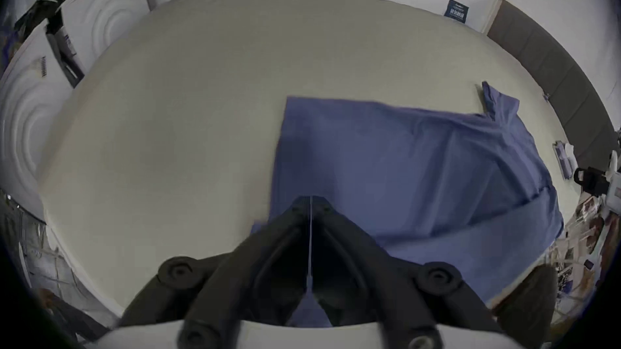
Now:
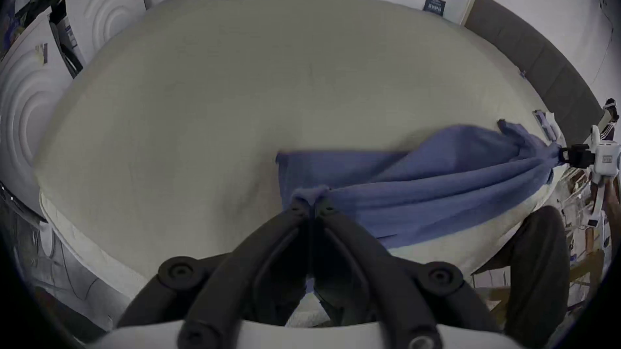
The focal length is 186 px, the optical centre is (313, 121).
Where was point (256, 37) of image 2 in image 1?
[248, 60]
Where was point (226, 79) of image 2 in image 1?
[206, 121]
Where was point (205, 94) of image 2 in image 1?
[183, 141]
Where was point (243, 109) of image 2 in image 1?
[220, 167]
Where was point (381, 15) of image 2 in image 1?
[398, 24]
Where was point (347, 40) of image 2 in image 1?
[355, 64]
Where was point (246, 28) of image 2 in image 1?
[239, 45]
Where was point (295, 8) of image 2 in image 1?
[300, 15]
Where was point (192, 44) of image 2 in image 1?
[179, 66]
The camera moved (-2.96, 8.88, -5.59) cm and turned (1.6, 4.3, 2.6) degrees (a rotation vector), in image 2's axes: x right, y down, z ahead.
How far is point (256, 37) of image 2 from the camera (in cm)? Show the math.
Same point in image 1: (248, 60)
Lens distortion: too large to triangulate
Estimated depth ≈ 39.6 cm
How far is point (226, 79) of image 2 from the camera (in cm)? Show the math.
Same point in image 1: (206, 121)
Lens distortion: too large to triangulate
Estimated depth ≈ 29.7 cm
